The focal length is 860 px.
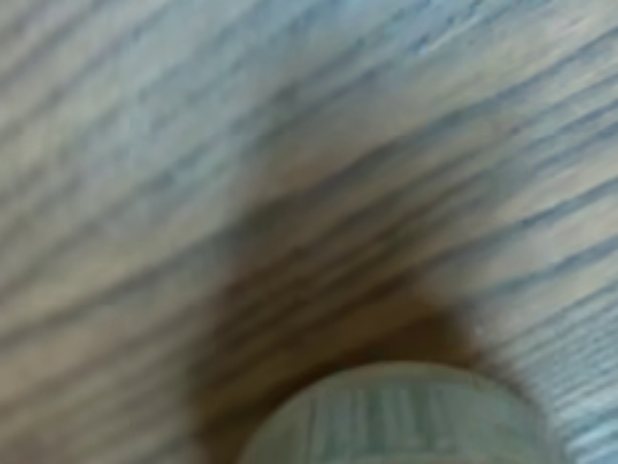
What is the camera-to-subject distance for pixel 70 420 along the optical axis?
0.163 m

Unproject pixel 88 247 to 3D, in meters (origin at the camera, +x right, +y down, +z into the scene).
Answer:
(-0.041, 0.003, 0.158)

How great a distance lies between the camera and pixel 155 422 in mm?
162

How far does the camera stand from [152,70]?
0.504ft

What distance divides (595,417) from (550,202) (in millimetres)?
41

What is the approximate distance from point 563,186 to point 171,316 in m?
0.075

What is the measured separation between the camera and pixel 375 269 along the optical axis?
0.513 ft

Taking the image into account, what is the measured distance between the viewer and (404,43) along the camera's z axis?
151 mm

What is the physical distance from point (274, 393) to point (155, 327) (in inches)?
1.00

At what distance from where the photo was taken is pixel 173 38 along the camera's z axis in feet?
0.501

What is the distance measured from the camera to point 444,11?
150 millimetres

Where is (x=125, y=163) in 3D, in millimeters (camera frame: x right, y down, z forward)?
(-33, -12, 156)

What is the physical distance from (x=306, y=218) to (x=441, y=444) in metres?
0.056

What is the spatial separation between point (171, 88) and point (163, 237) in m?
0.027

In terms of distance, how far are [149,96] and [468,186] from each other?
0.059 meters

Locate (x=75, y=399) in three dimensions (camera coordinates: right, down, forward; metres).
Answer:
(-0.044, 0.032, 0.163)

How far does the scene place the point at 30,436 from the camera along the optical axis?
16.4 centimetres

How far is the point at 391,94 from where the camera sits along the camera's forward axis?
0.499 feet
